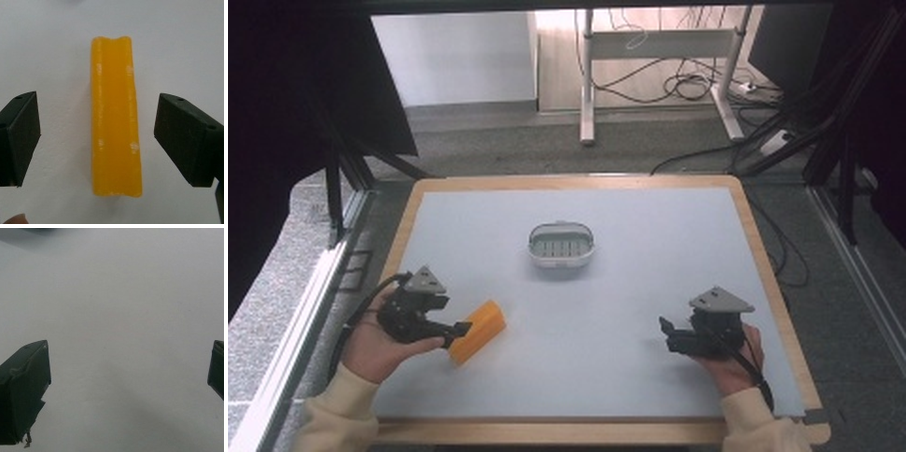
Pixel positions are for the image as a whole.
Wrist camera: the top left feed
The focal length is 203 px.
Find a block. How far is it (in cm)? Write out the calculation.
Location: (115, 116)
Edge pixels: (110, 39), (117, 195)
Span in pixels = sqrt((117 - 110)^2 + (195 - 39)^2) = 156 px
True span: about 10.6 cm
Depth = focal length * true span / span in pixels = 203 * 10.6 / 156 = 13.8 cm
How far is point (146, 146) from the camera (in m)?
0.189
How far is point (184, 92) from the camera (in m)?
0.205
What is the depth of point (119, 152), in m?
0.126
